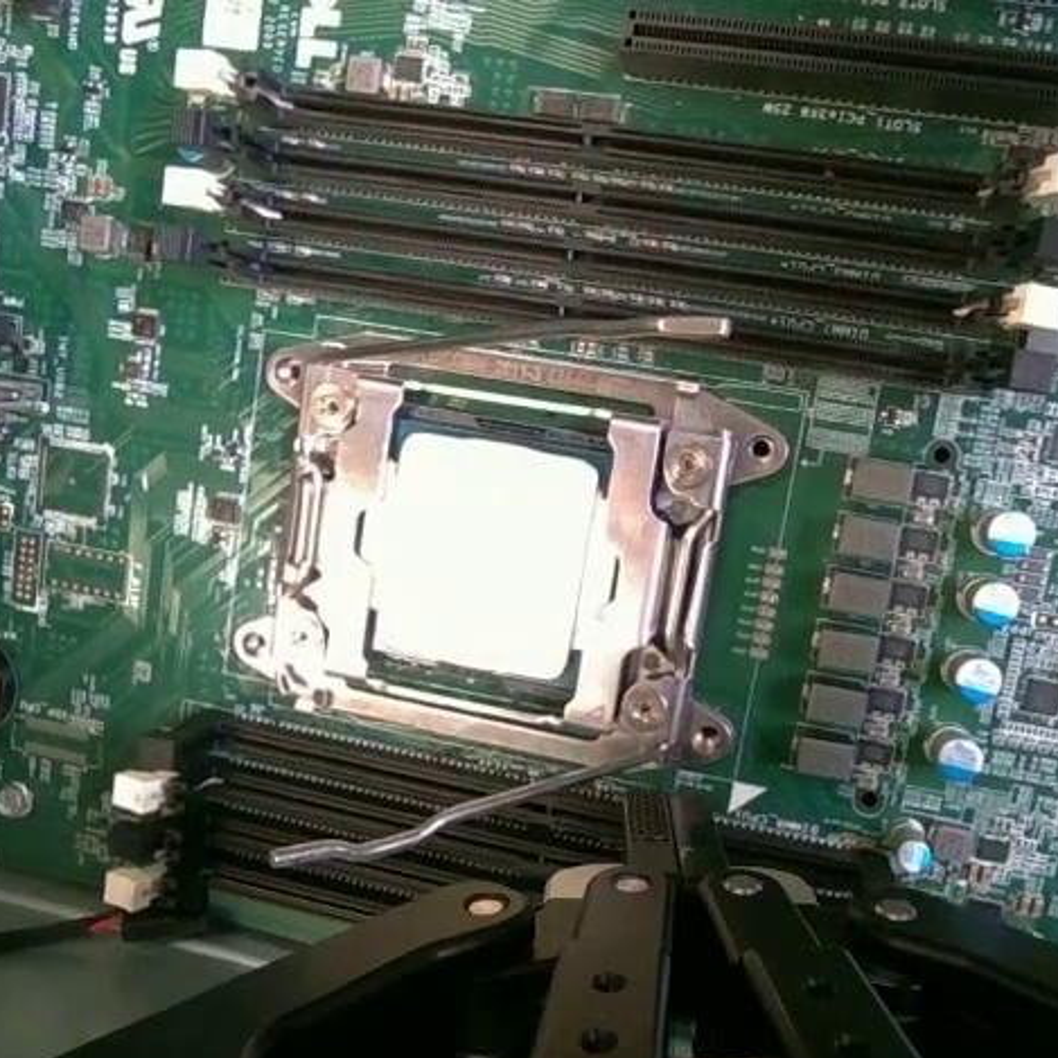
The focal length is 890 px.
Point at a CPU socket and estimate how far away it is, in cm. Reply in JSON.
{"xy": [501, 540], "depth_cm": 16.6}
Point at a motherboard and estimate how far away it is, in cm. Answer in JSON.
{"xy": [883, 450], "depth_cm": 16.3}
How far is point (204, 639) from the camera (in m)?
0.186
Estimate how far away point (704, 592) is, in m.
0.166
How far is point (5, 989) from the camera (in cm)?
16.5
